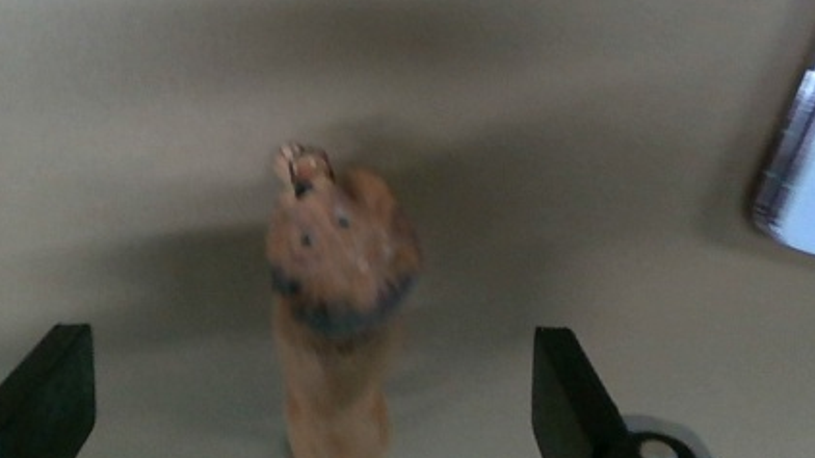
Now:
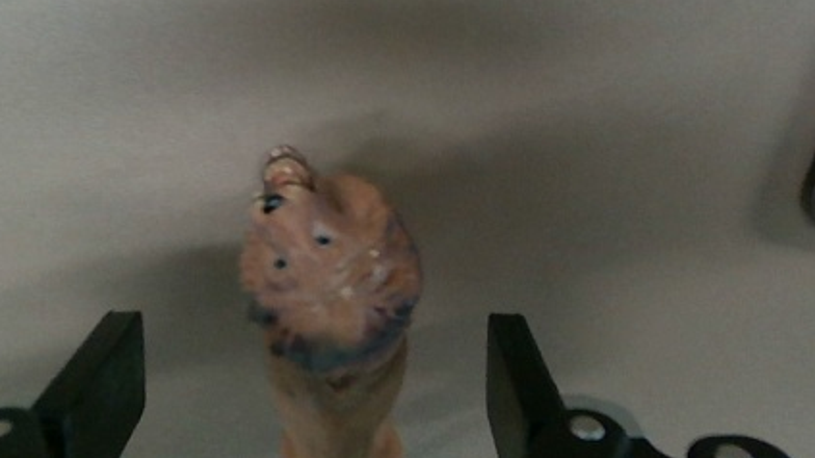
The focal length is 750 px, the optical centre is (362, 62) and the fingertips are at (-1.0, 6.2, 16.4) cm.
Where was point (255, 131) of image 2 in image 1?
[266, 129]
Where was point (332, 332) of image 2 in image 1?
[351, 299]
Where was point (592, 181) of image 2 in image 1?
[564, 180]
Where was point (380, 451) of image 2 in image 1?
[373, 410]
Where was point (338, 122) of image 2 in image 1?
[342, 123]
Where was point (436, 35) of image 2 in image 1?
[434, 47]
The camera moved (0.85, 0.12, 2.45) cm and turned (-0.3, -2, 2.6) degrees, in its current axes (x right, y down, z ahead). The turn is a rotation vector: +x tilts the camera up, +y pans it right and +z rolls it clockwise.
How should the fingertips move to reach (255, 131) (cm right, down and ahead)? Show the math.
In image 1: (266, 129)
Lens distortion: small
With the camera's turn undone = (266, 129) rotated by (0.3, 2, -2.6) degrees = (296, 128)
Parallax in x = 296 − 255 = 41 px
Pixels from centre = 296 − 362 = -66 px
Depth = (focal length × move right − pixels from centre × move ahead) ÷ parallax = (750 × 0.85 − (-66) × 2.45) ÷ 41 = (637.5 − (-161.7)) ÷ 41 = 799.2 ÷ 41 = 19.5 cm
Right of the camera = (x − centre x) × depth ÷ focal length = (255 − 362) × 19.5 ÷ 750 = -2.8 cm
Down from the camera = (y − centre y) × depth ÷ focal length = (131 − 62) × 19.5 ÷ 750 = 1.8 cm
From the fingertips = (right, down, depth) − fingertips = (-2.8, 1.8, 19.5) − (-1.0, 6.2, 16.4) = (-1.8, -4.4, 3.1) cm
If I closed now, would that point be between the fingertips? no
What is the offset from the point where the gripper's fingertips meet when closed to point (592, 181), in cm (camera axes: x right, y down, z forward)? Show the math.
In image 1: (564, 180)
Lens distortion: small, but the parallax is too slight for a reliable depth
Estimated depth ≈ 19.8 cm
Right of the camera = (x − centre x) × depth ÷ focal length = (592 − 362) × 19.8 ÷ 750 = 6.1 cm
Down from the camera = (y − centre y) × depth ÷ focal length = (181 − 62) × 19.8 ÷ 750 = 3.1 cm
From the fingertips = (right, down, depth) − fingertips = (6.1, 3.1, 19.8) − (-1.0, 6.2, 16.4) = (7.1, -3.1, 3.4) cm
If I closed now, would that point be between the fingertips? no
